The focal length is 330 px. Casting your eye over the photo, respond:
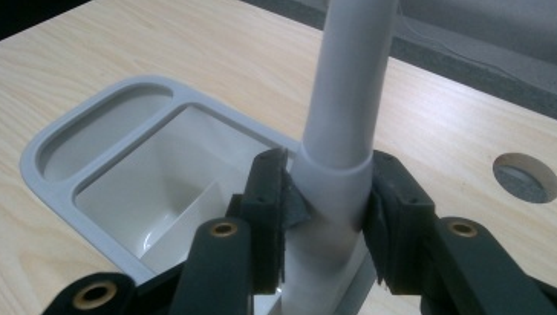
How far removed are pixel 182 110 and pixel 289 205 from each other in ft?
0.323

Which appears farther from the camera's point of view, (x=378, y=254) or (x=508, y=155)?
(x=508, y=155)

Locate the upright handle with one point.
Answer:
(346, 84)

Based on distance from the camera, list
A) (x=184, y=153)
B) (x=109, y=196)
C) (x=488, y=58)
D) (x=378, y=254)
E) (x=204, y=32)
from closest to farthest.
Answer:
(x=378, y=254), (x=109, y=196), (x=184, y=153), (x=204, y=32), (x=488, y=58)

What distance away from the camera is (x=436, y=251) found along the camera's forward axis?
0.215 ft

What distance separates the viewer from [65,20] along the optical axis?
421mm

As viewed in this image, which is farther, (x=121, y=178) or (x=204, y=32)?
(x=204, y=32)

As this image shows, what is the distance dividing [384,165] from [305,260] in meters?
0.034

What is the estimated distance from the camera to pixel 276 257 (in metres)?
0.074

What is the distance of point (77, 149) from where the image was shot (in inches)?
6.15

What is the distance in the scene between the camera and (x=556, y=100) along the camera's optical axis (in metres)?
1.245

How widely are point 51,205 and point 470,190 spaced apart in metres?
0.265

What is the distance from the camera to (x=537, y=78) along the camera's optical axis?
1323mm

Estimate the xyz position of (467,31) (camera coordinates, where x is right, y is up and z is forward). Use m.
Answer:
(0.902, 0.603, 1.535)

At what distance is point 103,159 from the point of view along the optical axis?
0.455 feet

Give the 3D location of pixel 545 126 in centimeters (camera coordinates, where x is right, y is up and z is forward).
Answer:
(24.4, 2.9, 29.1)

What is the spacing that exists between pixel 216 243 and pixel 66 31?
45.1cm

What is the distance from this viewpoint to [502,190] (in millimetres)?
251
